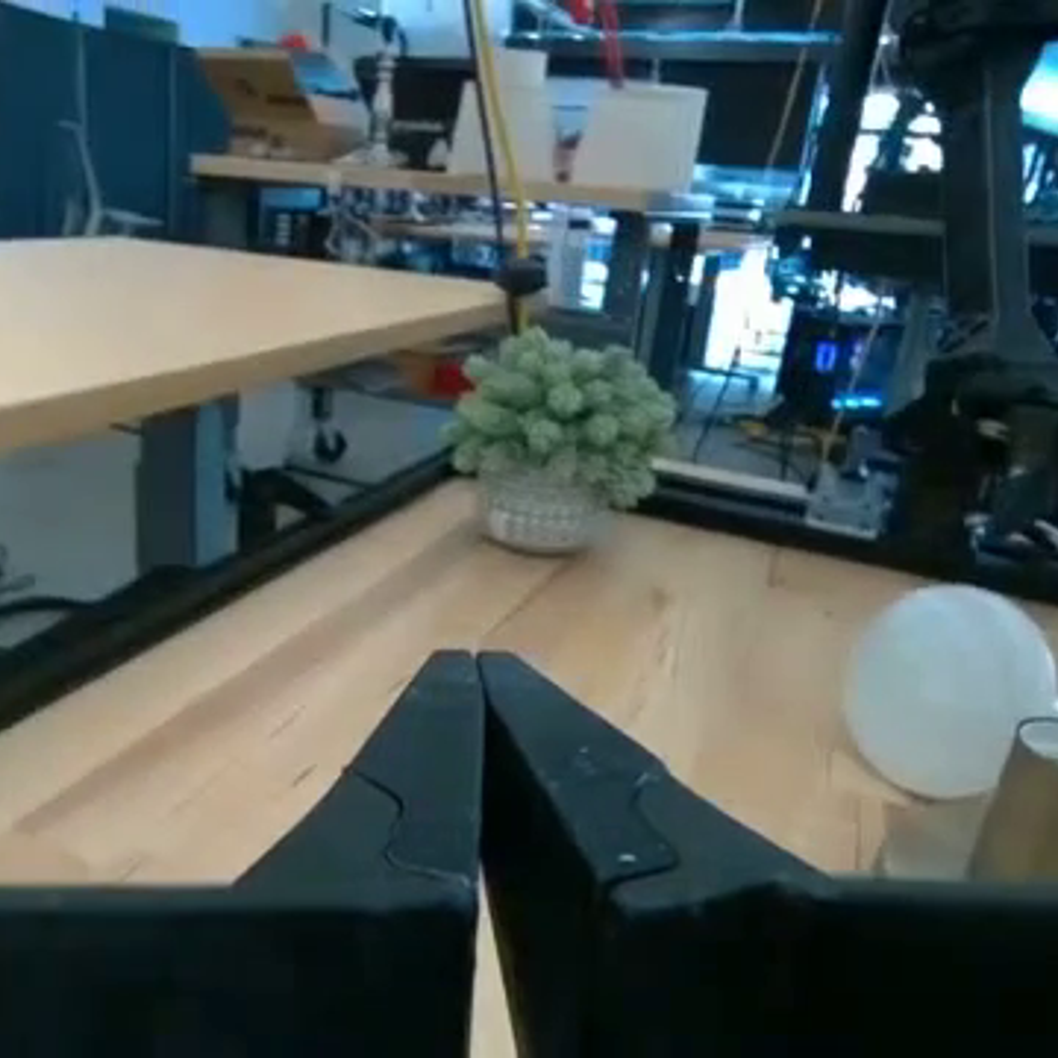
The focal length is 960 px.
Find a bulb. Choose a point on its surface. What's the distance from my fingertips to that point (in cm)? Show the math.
Where the fingertips would meet: pixel (483, 705), depth ~ 11.0 cm
Bulb: pixel (953, 659), depth ~ 41.3 cm
Forward = object depth - fingertip depth = 41.3 - 11.0 = 30.3 cm
Right of the fingertips ~ 23.4 cm
Down from the fingertips ~ 3.4 cm
Distance = sqrt(forward**2 + right**2 + down**2) = sqrt(30.3**2 + 23.4**2 + 3.4**2) = 38.4 cm
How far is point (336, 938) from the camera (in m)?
0.035
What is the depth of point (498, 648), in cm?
54.1
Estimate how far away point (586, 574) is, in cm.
65.1
